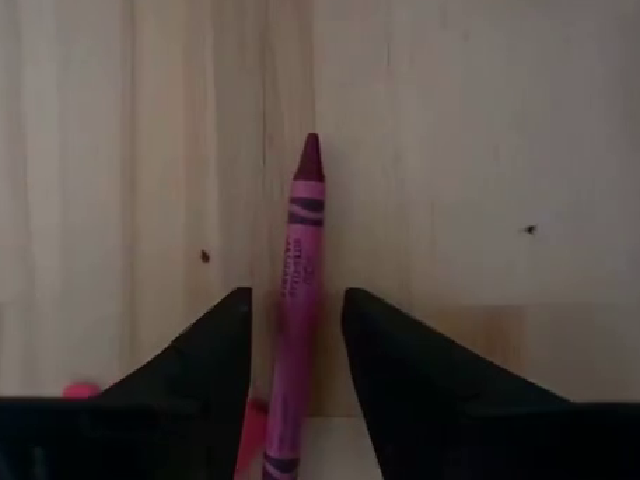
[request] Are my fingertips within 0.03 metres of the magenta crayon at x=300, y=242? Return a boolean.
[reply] true
